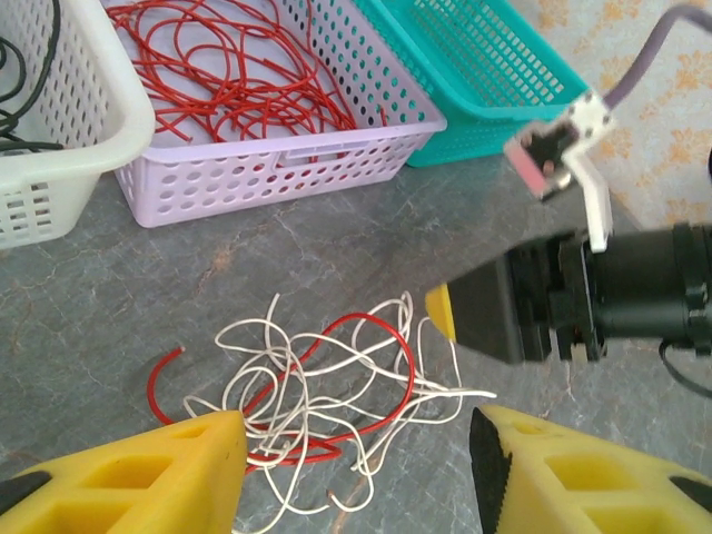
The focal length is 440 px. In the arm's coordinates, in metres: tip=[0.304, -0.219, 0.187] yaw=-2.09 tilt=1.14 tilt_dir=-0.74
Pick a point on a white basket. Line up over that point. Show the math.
White basket: at (92, 108)
Going straight down, the gripper lands at: (208, 522)
Offset right in the image: about -0.109 m
Offset up in the image: about 0.173 m
Image right, in the arm's axes = (cos(yaw), sin(yaw)) = (cos(-2.09), sin(-2.09)) = (-0.496, -0.868)
Image up, in the arm's axes = (-sin(yaw), cos(yaw)) = (0.868, -0.496)
Move = offset right * image right + offset up * image up = -0.109 * (-0.496, -0.868) + 0.173 * (0.868, -0.496) = (0.204, 0.009) m
Goal = tip + move = (0.304, -0.219) + (0.204, 0.009) = (0.508, -0.210) m
Distance to move = sqrt(0.204^2 + 0.009^2) = 0.204 m
Lined up already (within 0.02 m)? 0.204 >= 0.02, so no
